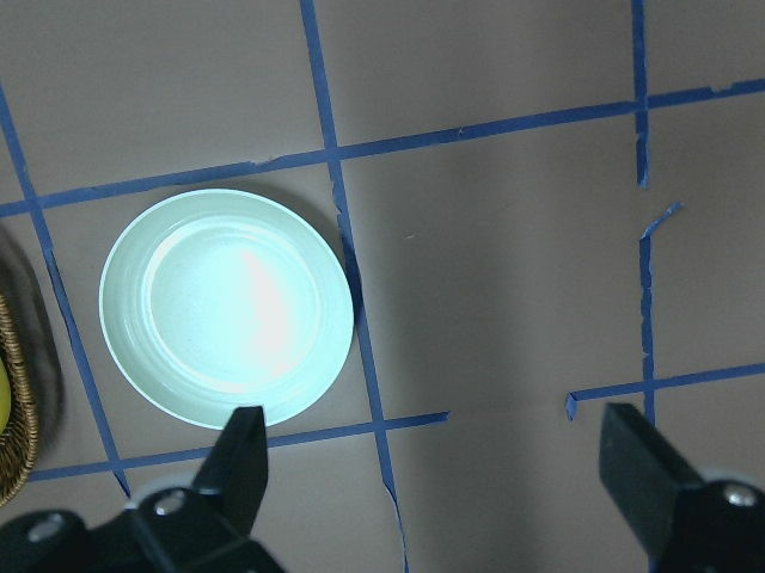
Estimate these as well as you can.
- remaining stroke from the fingertips to the pale mint plate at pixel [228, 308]: 0.291 metres.
- the pale mint plate L/R of the gripper: Left.
